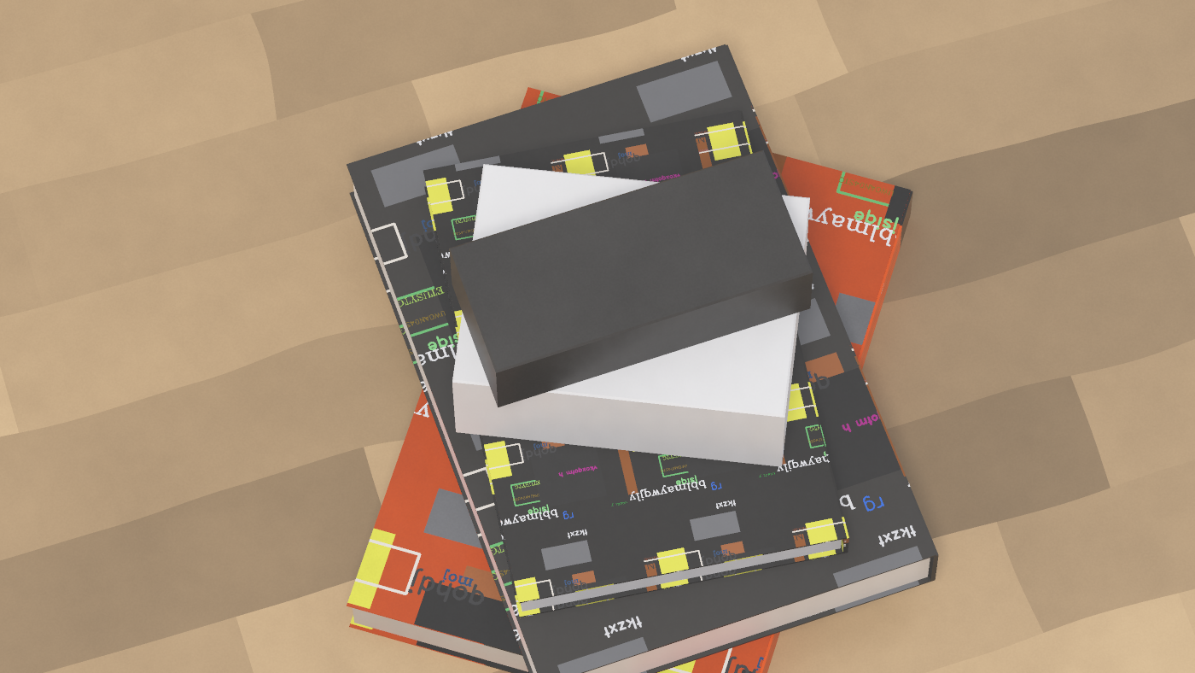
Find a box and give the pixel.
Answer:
(631, 277)

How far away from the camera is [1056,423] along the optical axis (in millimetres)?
2201

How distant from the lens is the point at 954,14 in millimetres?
2283

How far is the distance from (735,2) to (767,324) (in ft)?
0.777

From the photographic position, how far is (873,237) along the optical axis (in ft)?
7.257

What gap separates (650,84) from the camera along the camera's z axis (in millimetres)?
2212

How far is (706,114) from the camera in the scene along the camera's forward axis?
2.206 m

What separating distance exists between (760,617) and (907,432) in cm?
12.3

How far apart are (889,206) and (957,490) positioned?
0.123 meters

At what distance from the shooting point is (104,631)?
216.5cm

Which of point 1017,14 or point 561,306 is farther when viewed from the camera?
point 1017,14

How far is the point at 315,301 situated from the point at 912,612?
28.2 cm

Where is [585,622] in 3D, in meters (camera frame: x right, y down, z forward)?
(-0.005, 0.113, 2.111)

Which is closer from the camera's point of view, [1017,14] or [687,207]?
[687,207]

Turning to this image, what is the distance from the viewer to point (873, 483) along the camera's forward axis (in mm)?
2135

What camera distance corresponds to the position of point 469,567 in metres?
2.151

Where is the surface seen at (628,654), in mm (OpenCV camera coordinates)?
(12, 125, 2105)

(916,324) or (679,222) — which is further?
(916,324)
